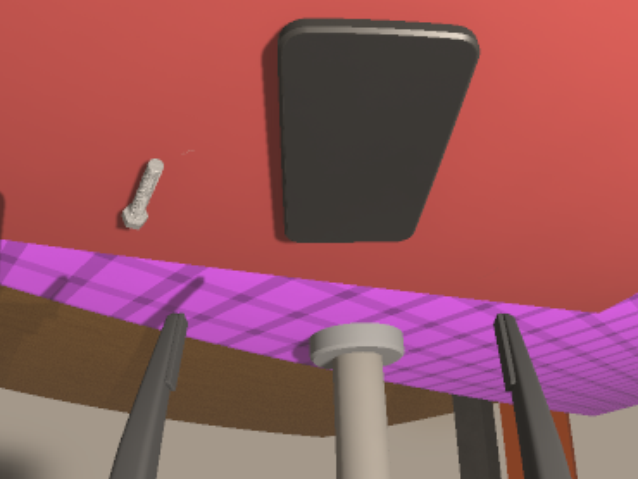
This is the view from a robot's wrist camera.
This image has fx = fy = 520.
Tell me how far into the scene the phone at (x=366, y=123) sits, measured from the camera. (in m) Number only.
0.214
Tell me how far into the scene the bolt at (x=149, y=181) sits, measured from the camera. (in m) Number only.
0.241
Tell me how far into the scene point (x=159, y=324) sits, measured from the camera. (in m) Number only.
0.445
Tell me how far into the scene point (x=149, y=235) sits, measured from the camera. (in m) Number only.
0.305
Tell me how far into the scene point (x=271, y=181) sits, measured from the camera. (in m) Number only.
0.263
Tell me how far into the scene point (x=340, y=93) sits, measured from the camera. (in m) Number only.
0.198
